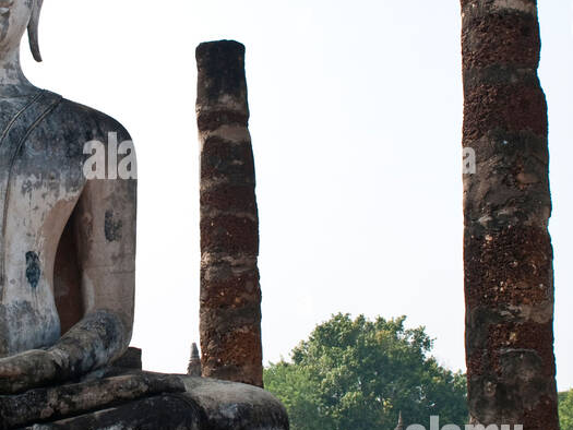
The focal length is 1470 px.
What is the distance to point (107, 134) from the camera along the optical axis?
383 inches

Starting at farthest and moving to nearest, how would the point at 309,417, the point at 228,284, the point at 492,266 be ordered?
1. the point at 309,417
2. the point at 228,284
3. the point at 492,266

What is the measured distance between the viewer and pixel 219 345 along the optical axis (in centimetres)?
1509

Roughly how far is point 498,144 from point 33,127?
2953 millimetres

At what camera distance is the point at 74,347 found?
886 centimetres

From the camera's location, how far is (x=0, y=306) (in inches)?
359

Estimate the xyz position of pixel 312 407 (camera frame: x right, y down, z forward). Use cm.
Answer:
(114, 859, 6588)

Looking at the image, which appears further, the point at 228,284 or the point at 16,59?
the point at 228,284

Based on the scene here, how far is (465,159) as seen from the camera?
9548 millimetres

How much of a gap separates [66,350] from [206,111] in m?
6.46

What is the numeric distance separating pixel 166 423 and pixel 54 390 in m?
0.69

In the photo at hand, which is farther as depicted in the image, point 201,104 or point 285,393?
point 285,393

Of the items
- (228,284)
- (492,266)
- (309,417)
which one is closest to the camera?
(492,266)

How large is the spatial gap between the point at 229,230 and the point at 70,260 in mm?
5083

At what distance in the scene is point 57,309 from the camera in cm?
982

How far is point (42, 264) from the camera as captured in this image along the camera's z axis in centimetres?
941

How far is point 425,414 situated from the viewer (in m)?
66.8

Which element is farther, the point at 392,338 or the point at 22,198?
the point at 392,338

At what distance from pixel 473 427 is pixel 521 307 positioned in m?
0.79

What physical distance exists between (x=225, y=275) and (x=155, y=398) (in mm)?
6230

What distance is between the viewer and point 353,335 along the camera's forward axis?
230 feet

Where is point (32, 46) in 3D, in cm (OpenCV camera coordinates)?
(-176, -117, 1005)

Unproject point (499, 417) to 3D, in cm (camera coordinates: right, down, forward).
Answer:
(128, 123, 908)
